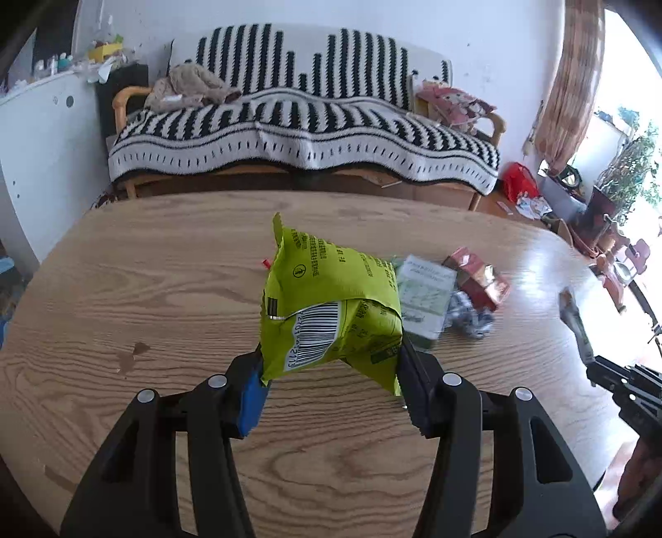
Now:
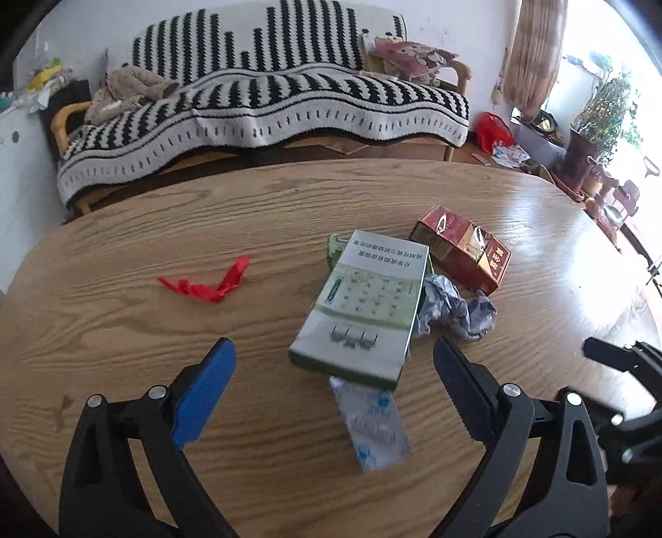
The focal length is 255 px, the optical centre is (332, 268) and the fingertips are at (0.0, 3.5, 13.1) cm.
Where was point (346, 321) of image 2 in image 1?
[405, 307]
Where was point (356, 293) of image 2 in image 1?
[410, 292]
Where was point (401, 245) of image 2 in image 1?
[438, 268]
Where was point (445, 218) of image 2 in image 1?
[468, 256]
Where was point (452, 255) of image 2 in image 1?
[469, 282]
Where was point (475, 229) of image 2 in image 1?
[487, 267]
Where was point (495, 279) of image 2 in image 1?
[496, 302]
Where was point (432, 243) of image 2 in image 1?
[457, 271]
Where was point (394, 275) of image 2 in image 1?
[433, 285]
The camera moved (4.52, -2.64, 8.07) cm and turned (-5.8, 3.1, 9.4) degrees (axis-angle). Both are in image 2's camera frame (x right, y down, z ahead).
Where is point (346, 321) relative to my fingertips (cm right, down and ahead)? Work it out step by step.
Match in image 1: (405, 307)
Lens distortion: small
Corrected for the turn = (405, 307) rotated by (5.8, -3.1, -9.4) degrees = (393, 270)
Shift in y = 270 − 321 = -51 px
Pixels from centre = 270 − 268 = 2 px
Depth = (focal length × move down − pixels from centre × move ahead) ÷ shift = (255 × (-2.64) − 2 × 8.07) ÷ (-51) = (-673.2 − 16.14) ÷ (-51) = -689.34 ÷ (-51) = 13.5 cm
Right of the camera = (x − centre x) × depth ÷ focal length = (346 − 332) × 13.5 ÷ 255 = 0.7 cm
Down from the camera = (y − centre y) × depth ÷ focal length = (321 − 268) × 13.5 ÷ 255 = 2.8 cm
From the fingertips = (right, down, depth) − fingertips = (0.7, 2.8, 13.5) − (0.0, 3.5, 13.1) = (0.7, -0.7, 0.4) cm
Between the fingers? maybe
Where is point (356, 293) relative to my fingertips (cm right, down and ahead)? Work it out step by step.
Match in image 1: (410, 292)
Lens distortion: too large to triangulate
Estimated depth ≈ 14.5 cm
Right of the camera = (x − centre x) × depth ÷ focal length = (356 − 332) × 14.5 ÷ 255 = 1.4 cm
Down from the camera = (y − centre y) × depth ÷ focal length = (293 − 268) × 14.5 ÷ 255 = 1.4 cm
From the fingertips = (right, down, depth) − fingertips = (1.4, 1.4, 14.5) − (0.0, 3.5, 13.1) = (1.4, -2.1, 1.4) cm
Between the fingers? no
